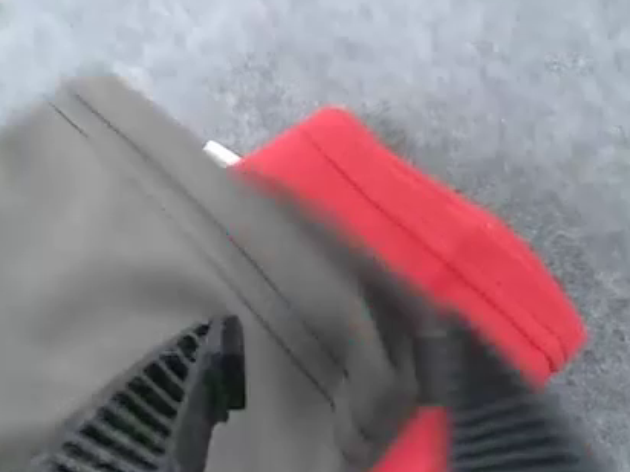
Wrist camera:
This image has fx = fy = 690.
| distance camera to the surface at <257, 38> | 34.4 centimeters. |
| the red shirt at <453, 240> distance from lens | 23.7 centimeters. |
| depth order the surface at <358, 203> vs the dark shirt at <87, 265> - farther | The surface at <358, 203>. |
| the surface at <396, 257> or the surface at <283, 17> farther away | The surface at <283, 17>. |
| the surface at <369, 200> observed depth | 26.0 centimeters. |
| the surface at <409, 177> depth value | 26.2 centimeters. |
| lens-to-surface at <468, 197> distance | 28.8 centimeters. |
